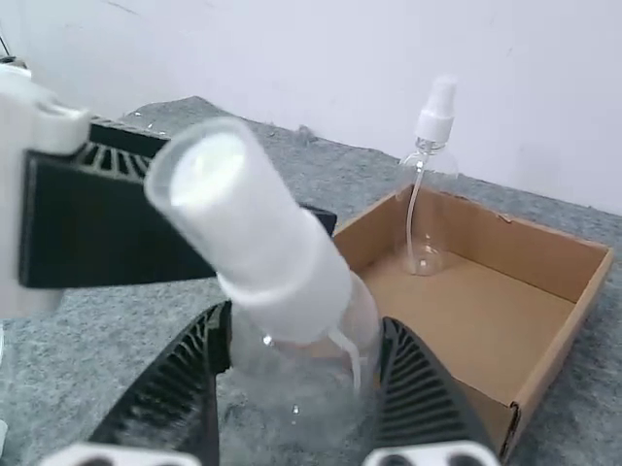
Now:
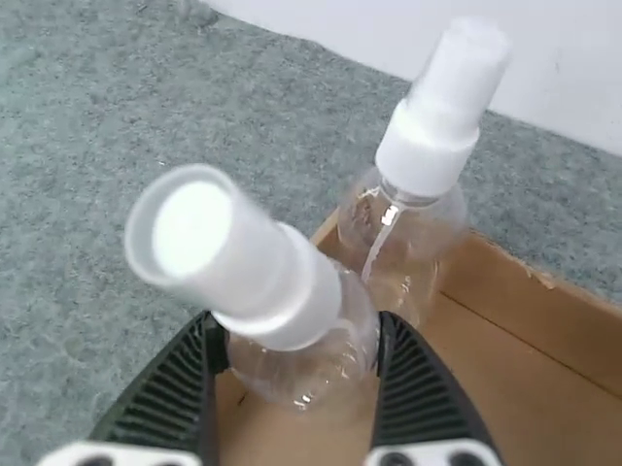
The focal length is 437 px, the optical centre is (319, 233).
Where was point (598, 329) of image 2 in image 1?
[552, 250]
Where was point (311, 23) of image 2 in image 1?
[376, 140]
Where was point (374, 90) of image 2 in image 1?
hidden
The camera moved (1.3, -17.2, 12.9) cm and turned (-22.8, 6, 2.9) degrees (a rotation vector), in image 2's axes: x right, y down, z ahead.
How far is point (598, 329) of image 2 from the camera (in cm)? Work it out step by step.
Match in image 1: (552, 250)
Lens distortion: small
With the camera's turn undone = (552, 250) rotated by (22.8, -6, -2.9) degrees = (506, 61)
Parallax in y = 61 − 329 = -268 px
Pixels from centre = 61 − 233 = -172 px
Depth = (focal length × move down − pixels from centre × move ahead) / parallax = (437 × (-17.2) − (-172) × 12.9) / (-268) = (-7516.4 − (-2218.8)) / (-268) = -5297.6 / (-268) = 19.8 cm
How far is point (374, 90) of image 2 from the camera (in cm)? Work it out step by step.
Match in image 1: hidden, so can't triangulate
Depth ≈ 34.2 cm
